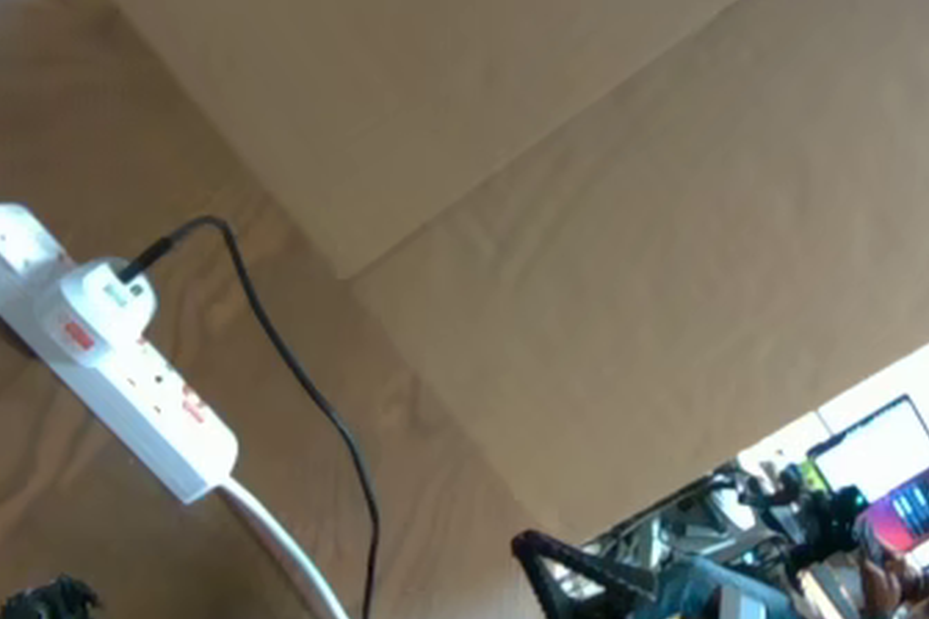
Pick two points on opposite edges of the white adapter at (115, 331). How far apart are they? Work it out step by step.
True size: about 6.8 cm
Opposite edges: (65, 379), (153, 295)
Size in the image = sqrt((153 - 65)^2 + (379 - 295)^2) = 122 px
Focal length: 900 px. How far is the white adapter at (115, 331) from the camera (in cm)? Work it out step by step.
Distance = focal length * true size / size in the image = 900 * 6.8 / 122 = 50.2 cm
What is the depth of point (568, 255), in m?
0.938
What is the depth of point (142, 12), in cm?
87.0
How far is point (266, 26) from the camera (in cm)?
86.9
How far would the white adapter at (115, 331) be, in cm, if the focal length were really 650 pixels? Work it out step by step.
Distance = focal length * true size / size in the image = 650 * 6.8 / 122 = 36.2 cm
